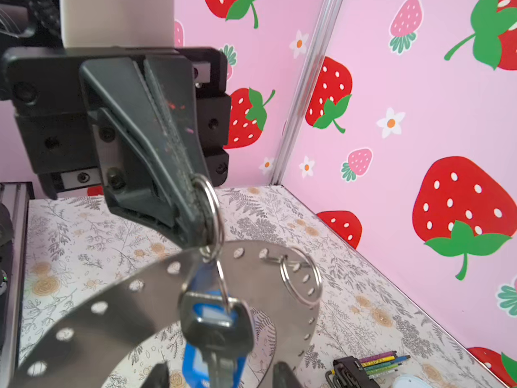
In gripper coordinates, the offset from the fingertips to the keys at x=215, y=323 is 0.0 in to the left, 1.0 in up and 0.0 in forward.
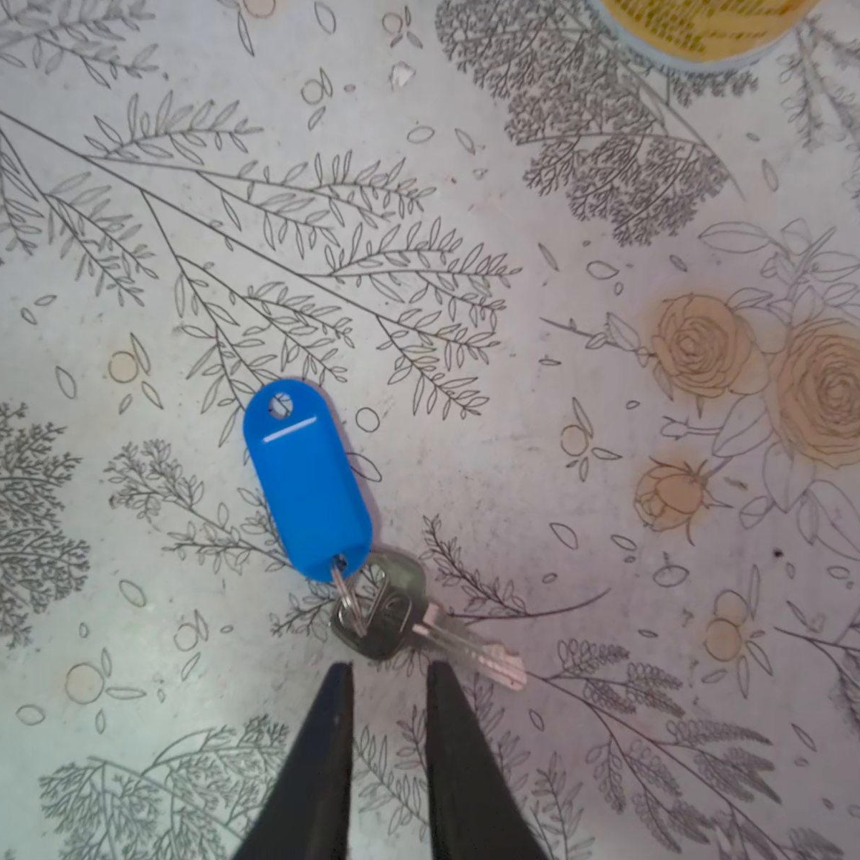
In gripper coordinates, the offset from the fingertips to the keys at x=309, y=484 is 0.7 in to the left, 0.8 in up and 1.5 in forward.
